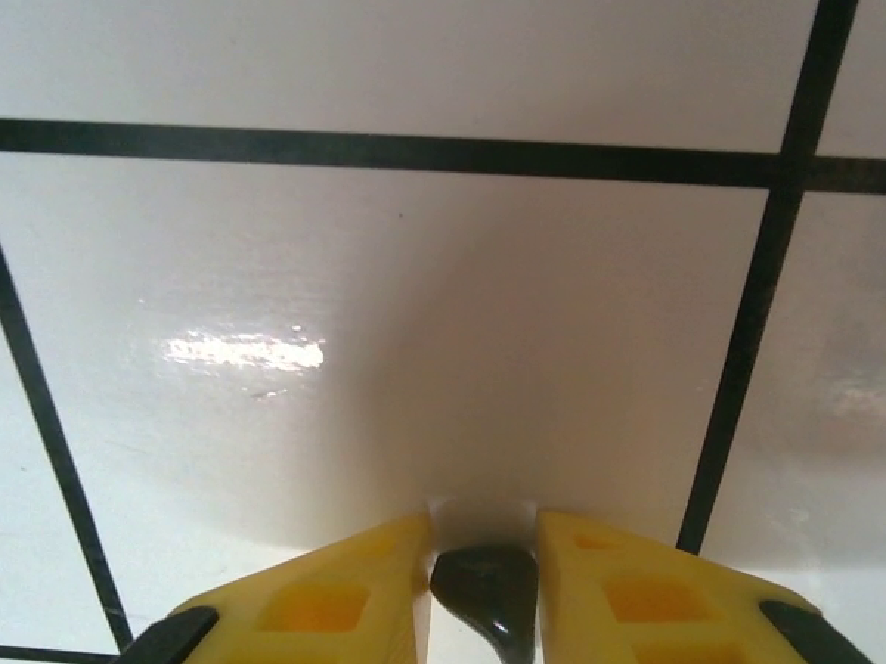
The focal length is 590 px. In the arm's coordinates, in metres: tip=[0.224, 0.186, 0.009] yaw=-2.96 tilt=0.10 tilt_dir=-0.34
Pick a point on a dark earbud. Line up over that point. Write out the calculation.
Dark earbud: pixel (489, 588)
Spot straight below the gripper: (482, 545)
Gap right in the picture ≈ 0.002 m
Gap up in the picture ≈ -0.002 m
Picture right, in the arm's axes = (cos(yaw), sin(yaw)) = (cos(-2.96), sin(-2.96)) = (-0.984, -0.181)
Picture up, in the arm's axes = (-sin(yaw), cos(yaw)) = (0.181, -0.984)
Move = gap right · picture right + gap up · picture up = 0.002 · (-0.984, -0.181) + (-0.002) · (0.181, -0.984) = (-0.002, 0.002) m
New position = tip + move = (0.224, 0.186) + (-0.002, 0.002) = (0.222, 0.188) m
Length of the move = √((-0.002)² + 0.002²) = 0.003 m
Lined up to begin with (within 0.02 m)? 0.003 < 0.02, so yes
